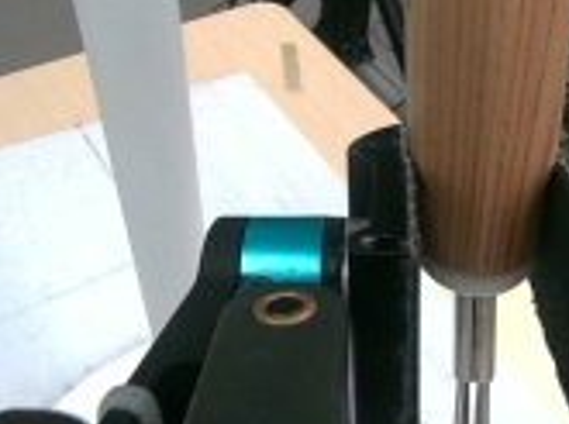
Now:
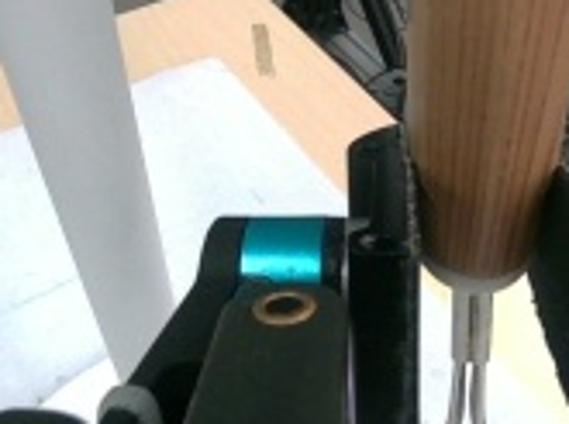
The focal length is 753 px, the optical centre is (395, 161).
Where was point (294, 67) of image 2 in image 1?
[321, 85]
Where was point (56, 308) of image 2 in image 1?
[87, 302]
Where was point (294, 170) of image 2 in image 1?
[318, 180]
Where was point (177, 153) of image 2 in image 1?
[206, 161]
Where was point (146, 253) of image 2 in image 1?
[185, 209]
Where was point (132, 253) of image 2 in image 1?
[173, 208]
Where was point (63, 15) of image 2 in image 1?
out of view
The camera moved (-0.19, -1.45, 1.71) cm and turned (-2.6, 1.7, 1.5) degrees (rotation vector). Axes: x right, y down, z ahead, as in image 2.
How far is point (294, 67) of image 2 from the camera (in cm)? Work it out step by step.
In image 1: (321, 85)
Lens distortion: small
Corrected for the turn = (321, 85) rotated by (2.6, -1.7, -1.5) degrees = (295, 52)
Disparity in y = 52 - 67 = -15 px
Pixels from centre = 52 - 161 = -109 px
Depth = (focal length × move down - pixels from centre × move ahead) / disparity = (753 × (-1.45) - (-109) × 1.71) / (-15) = (-1091.85 - (-186.39)) / (-15) = -905.46 / (-15) = 60.4 cm
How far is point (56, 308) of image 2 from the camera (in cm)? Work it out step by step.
In image 1: (87, 302)
Lens distortion: small
Corrected for the turn = (87, 302) rotated by (2.6, -1.7, -1.5) degrees = (66, 277)
Disparity in y = 277 - 308 = -31 px
Pixels from centre = 277 - 161 = 116 px
Depth = (focal length × move down - pixels from centre × move ahead) / disparity = (753 × (-1.45) - 116 × 1.71) / (-31) = (-1091.85 - 198.36) / (-31) = -1290.21 / (-31) = 41.6 cm
